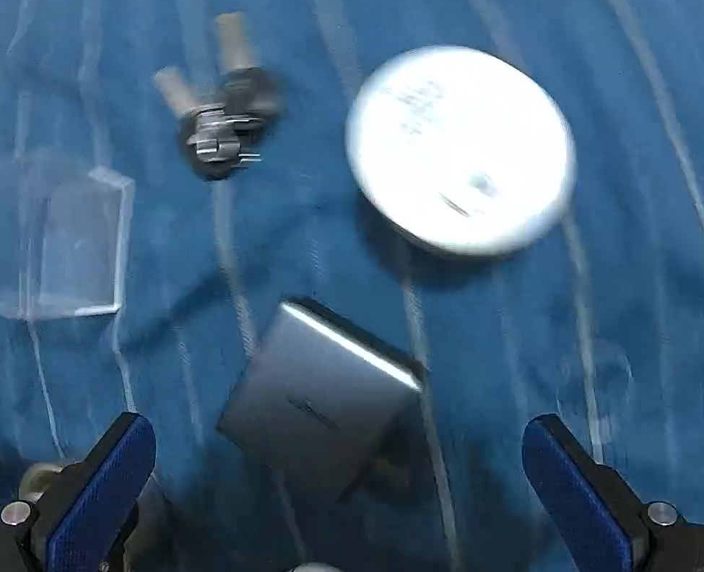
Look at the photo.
Looking at the point at <359, 14> and the point at <663, 376>, what sits nearer the lens is the point at <663, 376>.
Of the point at <42, 314> and the point at <572, 2>, the one with the larger depth is the point at <42, 314>.
As the crow flies, the point at <42, 314> to the point at <318, 119> is 166 mm.
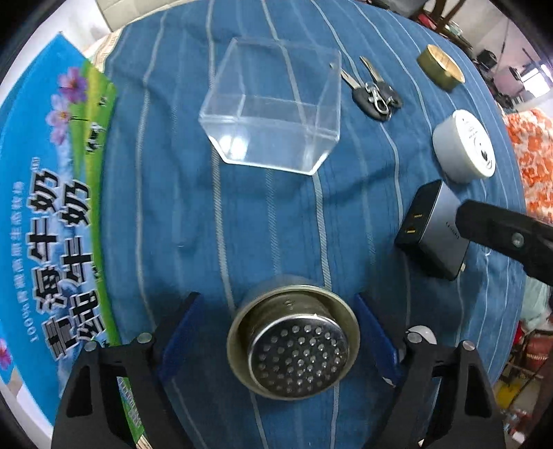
As the crow flies, the point at <151, 193> to the point at <155, 131> is 55 mm.
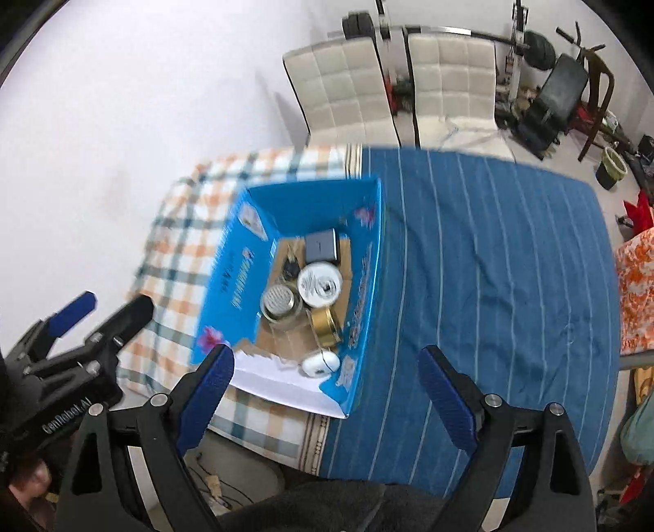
As the crow flies, the point at <235, 393> to the point at <395, 336> is 306 mm.
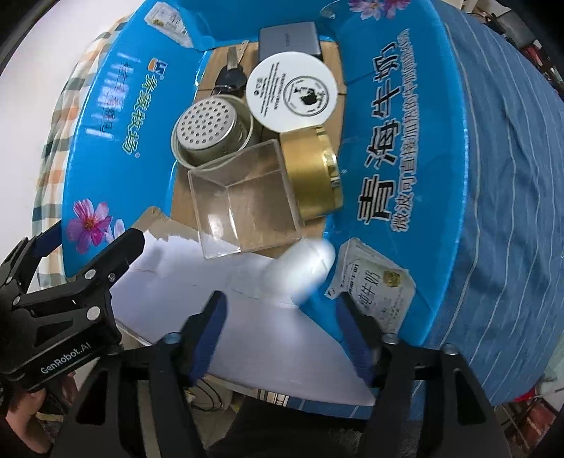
As the crow flies, the point at <313, 269> to the point at <354, 297> is 46 mm.
